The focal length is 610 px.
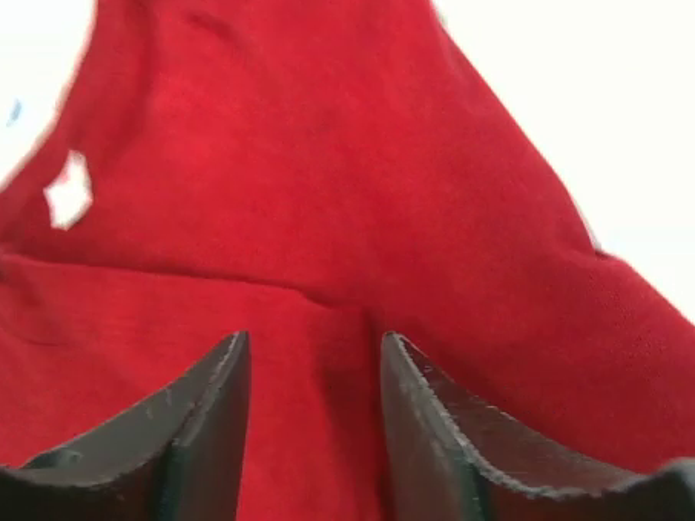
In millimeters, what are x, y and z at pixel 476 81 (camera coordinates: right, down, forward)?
(35, -49, 167)

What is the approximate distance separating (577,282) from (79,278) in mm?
179

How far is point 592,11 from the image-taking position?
15.7cm

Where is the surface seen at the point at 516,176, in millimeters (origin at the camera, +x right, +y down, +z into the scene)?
(44, -22, 159)

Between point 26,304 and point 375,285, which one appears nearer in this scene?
point 375,285

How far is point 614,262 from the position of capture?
0.486ft

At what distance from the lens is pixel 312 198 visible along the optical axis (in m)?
0.188

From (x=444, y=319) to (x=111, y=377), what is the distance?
139 millimetres

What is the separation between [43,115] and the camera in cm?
26.6

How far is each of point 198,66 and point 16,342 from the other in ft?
0.501

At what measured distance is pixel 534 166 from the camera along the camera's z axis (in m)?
0.158

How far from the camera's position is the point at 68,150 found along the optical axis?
0.820ft

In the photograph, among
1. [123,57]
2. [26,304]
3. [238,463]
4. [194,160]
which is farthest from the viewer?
[26,304]

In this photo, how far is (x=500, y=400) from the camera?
6.20 inches

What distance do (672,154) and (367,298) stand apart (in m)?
0.086

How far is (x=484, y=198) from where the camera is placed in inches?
6.36

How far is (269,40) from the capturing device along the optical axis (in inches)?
7.81

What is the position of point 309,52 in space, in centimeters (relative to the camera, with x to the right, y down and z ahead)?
(-1.2, -6.5, 19.0)

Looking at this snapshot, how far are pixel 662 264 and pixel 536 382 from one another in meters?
0.041

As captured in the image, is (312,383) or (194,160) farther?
(194,160)

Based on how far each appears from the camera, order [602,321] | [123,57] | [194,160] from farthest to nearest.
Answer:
1. [123,57]
2. [194,160]
3. [602,321]

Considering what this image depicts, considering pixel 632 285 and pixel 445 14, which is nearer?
pixel 632 285
